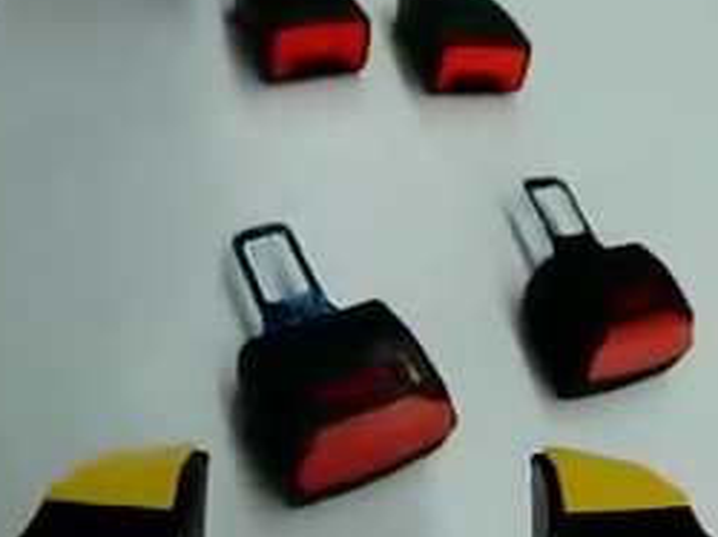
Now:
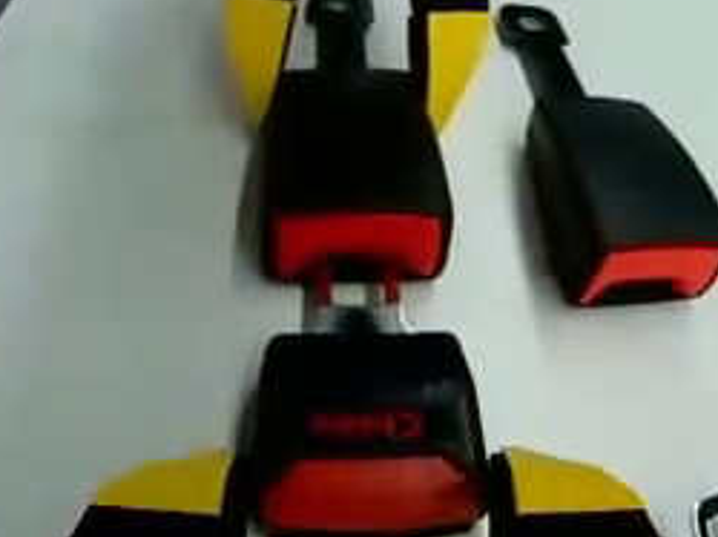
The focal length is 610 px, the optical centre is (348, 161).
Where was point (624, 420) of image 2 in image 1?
[475, 158]
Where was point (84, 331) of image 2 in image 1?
[111, 123]
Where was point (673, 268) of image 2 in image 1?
[492, 63]
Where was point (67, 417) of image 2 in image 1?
[104, 169]
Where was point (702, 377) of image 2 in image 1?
[530, 140]
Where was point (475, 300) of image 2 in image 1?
[367, 94]
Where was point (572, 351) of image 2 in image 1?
[435, 121]
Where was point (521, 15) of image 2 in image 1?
out of view
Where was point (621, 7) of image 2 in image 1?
out of view
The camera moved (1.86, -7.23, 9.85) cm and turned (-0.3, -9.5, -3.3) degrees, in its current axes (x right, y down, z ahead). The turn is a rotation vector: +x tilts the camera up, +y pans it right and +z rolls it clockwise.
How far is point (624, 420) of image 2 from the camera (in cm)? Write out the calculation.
Same point in image 1: (475, 158)
Lens distortion: too large to triangulate
Depth ≈ 15.0 cm
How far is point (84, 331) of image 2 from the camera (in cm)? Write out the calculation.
Same point in image 1: (111, 123)
Lens distortion: too large to triangulate
Depth ≈ 16.1 cm
